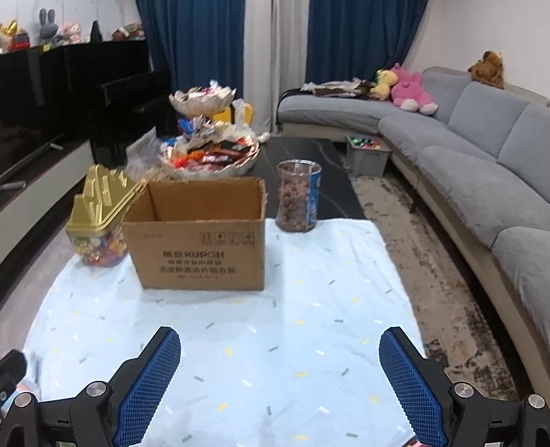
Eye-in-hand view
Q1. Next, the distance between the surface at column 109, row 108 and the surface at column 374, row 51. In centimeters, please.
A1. 243.4

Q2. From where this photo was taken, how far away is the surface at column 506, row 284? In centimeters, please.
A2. 71.0

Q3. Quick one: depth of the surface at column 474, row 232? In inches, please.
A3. 33.6

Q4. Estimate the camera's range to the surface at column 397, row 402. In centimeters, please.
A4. 31.8

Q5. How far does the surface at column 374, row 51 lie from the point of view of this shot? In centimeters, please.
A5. 241.0

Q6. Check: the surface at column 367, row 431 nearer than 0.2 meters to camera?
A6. Nope.

